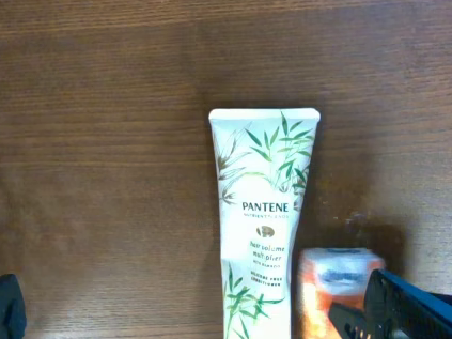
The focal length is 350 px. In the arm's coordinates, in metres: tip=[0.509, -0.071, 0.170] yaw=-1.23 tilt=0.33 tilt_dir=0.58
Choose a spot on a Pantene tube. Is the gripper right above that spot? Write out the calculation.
Pantene tube: pixel (263, 137)
Where the gripper would land: (213, 181)
Gap right in the picture ≈ 0.035 m
Gap up in the picture ≈ 0.035 m
Picture right, in the arm's axes = (cos(yaw), sin(yaw)) = (cos(-1.23), sin(-1.23)) = (0.334, -0.942)
Picture up, in the arm's axes = (-sin(yaw), cos(yaw)) = (0.942, 0.334)
Move = gap right * picture right + gap up * picture up = 0.035 * (0.334, -0.942) + 0.035 * (0.942, 0.334) = (0.045, -0.021) m
Goal = tip + move = (0.509, -0.071) + (0.045, -0.021) = (0.554, -0.092) m
Distance to move = sqrt(0.045^2 + (-0.021)^2) = 0.050 m
Lined up (within 0.02 m)? 0.050 >= 0.02, so no
